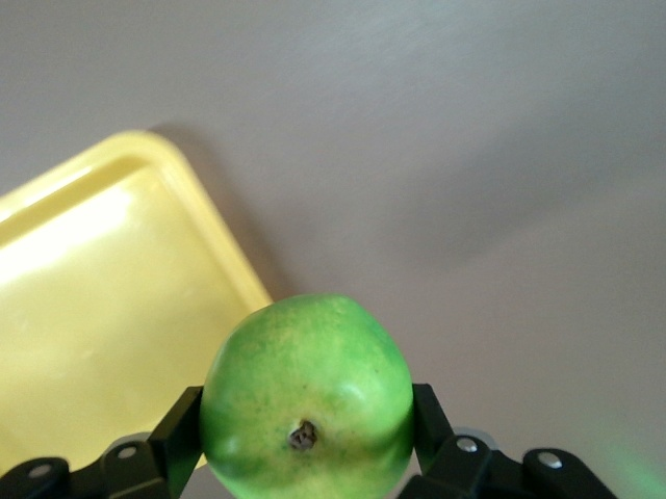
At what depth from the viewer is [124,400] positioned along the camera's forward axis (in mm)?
352

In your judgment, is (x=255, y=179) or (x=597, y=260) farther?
(x=597, y=260)

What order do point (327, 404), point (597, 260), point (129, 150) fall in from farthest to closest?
1. point (597, 260)
2. point (129, 150)
3. point (327, 404)

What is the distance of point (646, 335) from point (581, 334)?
0.225ft

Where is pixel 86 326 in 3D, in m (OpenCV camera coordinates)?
(-0.206, 0.063, 0.330)

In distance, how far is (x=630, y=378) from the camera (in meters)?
0.400

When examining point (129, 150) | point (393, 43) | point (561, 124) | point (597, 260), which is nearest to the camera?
point (129, 150)

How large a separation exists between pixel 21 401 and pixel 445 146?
0.418 m

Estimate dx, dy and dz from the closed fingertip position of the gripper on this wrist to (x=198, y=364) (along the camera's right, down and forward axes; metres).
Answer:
(-0.108, 0.039, 0.185)

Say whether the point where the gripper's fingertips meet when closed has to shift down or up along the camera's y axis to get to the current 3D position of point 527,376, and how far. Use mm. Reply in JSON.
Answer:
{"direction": "down", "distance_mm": 63}

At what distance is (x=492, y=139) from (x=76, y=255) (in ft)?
1.124

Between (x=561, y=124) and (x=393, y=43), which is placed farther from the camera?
(x=561, y=124)

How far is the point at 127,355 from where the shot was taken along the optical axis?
34.0 centimetres

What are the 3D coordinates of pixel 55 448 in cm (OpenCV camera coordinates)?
(-25.2, 17.8, 35.9)

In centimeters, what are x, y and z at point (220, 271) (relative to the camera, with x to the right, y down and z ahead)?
(-9.3, 1.7, 32.6)

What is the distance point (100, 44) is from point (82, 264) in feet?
0.539

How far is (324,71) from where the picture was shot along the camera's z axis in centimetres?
29.7

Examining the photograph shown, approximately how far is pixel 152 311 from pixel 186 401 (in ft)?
0.713

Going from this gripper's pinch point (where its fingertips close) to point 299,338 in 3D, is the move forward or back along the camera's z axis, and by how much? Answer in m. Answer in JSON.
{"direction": "back", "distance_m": 0.028}

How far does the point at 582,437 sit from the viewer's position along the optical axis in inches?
16.41

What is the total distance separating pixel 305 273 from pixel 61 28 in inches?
9.71

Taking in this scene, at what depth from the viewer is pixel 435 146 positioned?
319 millimetres

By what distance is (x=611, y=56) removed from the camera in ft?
1.020

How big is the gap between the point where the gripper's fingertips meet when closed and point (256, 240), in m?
0.186

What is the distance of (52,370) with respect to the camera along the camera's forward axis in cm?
33.9

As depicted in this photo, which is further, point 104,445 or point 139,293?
point 104,445

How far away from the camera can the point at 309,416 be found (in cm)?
12.5
